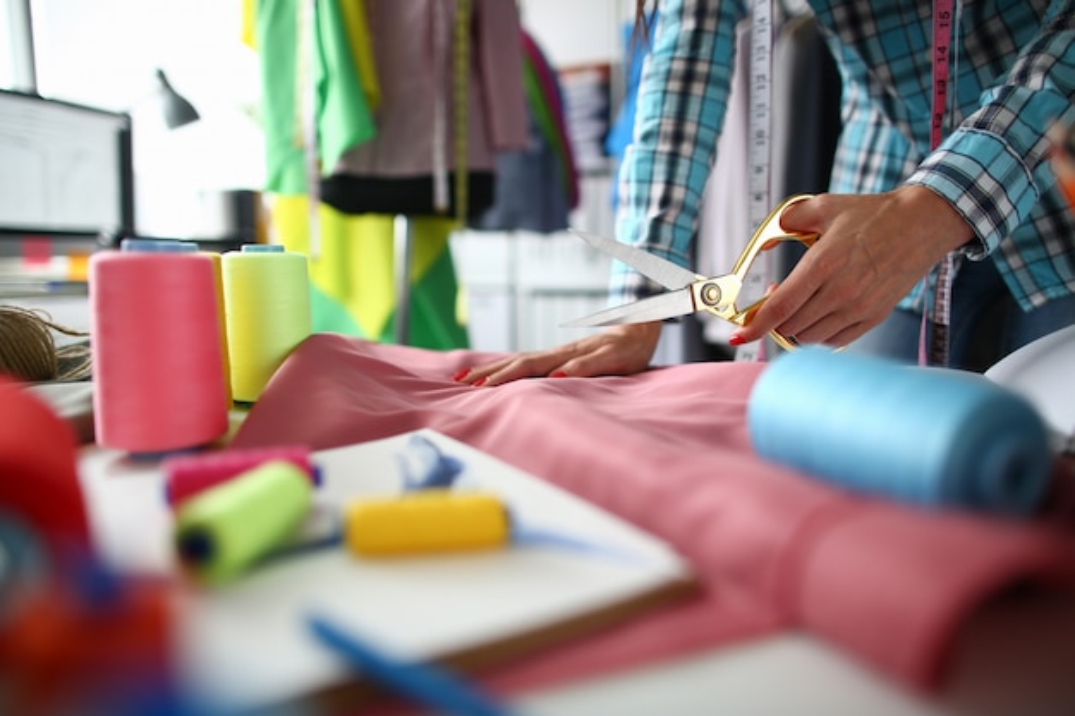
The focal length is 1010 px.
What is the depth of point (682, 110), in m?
0.874
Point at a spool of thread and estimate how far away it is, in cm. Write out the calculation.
Pixel: (902, 430)
Edge pixels: (751, 395), (1050, 464)
Span in pixels = √((1050 − 751)² + (464 − 395)²) = 307 px
Real span ≈ 12.4 cm
Depth = focal length × real span ÷ span in pixels = 1010 × 12.4 ÷ 307 = 40.8 cm
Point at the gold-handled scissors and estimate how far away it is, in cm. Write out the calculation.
Pixel: (691, 282)
Edge pixels: (564, 325), (816, 239)
Span in pixels = √((816 − 564)² + (325 − 239)²) = 266 px
Real span ≈ 17.9 cm
Depth = focal length × real span ÷ span in pixels = 1010 × 17.9 ÷ 266 = 68.0 cm
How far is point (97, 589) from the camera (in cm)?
35.2
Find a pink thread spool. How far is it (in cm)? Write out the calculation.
Pixel: (157, 351)
Edge pixels: (148, 249), (165, 452)
Span in pixels = √((165 − 148)² + (452 − 249)²) = 204 px
Real span ≈ 10.5 cm
Depth = focal length × real span ÷ span in pixels = 1010 × 10.5 ÷ 204 = 52.0 cm
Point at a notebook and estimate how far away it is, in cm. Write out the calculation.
Pixel: (421, 589)
Edge pixels: (179, 641), (663, 543)
Span in pixels = √((663 − 179)² + (641 − 543)²) = 494 px
Real span ≈ 18.7 cm
Depth = focal length × real span ÷ span in pixels = 1010 × 18.7 ÷ 494 = 38.2 cm
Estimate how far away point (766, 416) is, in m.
0.467
